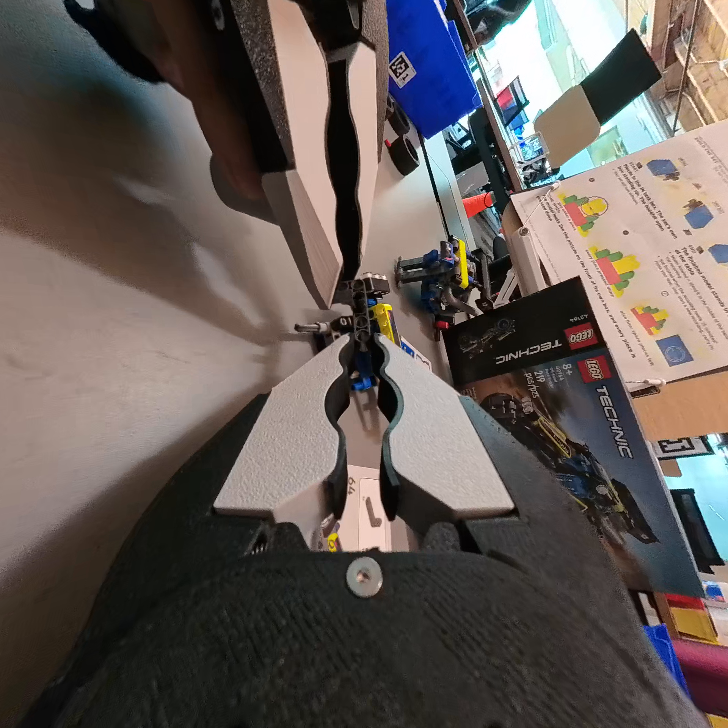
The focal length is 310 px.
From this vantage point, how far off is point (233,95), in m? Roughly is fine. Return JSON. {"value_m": 0.10}
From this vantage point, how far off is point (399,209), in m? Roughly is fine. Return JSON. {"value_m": 0.38}
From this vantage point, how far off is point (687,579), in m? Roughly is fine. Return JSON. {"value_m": 0.22}
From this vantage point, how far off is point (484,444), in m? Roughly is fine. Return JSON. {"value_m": 0.08}
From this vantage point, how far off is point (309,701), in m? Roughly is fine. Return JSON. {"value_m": 0.04}
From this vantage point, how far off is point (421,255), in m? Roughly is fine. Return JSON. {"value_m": 0.38}
